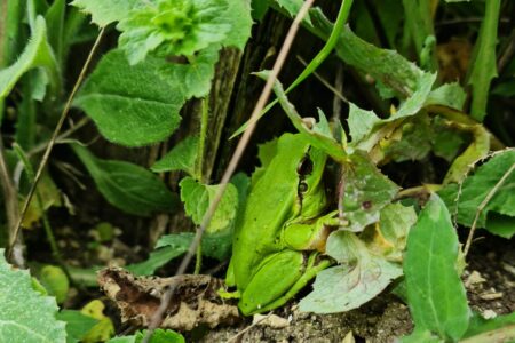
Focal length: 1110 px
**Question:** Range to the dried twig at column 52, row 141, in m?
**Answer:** 0.302 m.

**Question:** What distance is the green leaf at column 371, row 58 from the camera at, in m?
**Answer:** 0.297 m.

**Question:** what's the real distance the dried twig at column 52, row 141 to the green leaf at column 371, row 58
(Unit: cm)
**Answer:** 8.9 cm.

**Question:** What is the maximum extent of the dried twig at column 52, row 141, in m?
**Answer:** 0.067 m.

